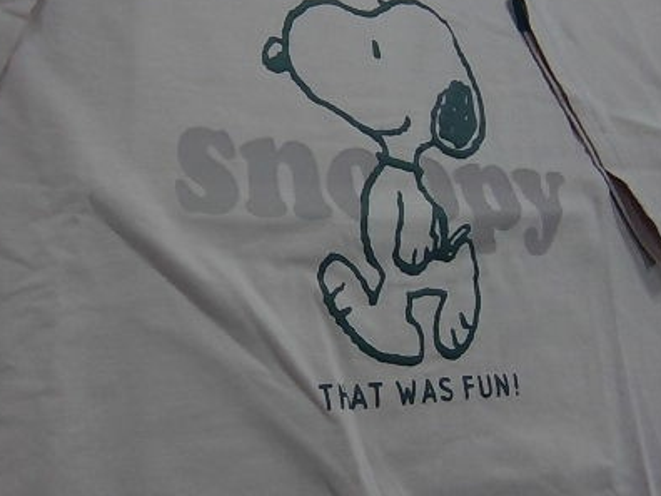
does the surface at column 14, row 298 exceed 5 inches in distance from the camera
Yes.

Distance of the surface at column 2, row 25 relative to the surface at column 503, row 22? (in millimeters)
Approximately 256 millimeters.

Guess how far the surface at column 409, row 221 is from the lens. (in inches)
Approximately 13.6 inches.

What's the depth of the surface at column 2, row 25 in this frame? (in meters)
Approximately 0.258 meters.

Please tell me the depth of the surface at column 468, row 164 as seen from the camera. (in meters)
Approximately 0.373 meters.

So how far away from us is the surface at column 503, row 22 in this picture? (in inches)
Approximately 16.1 inches.

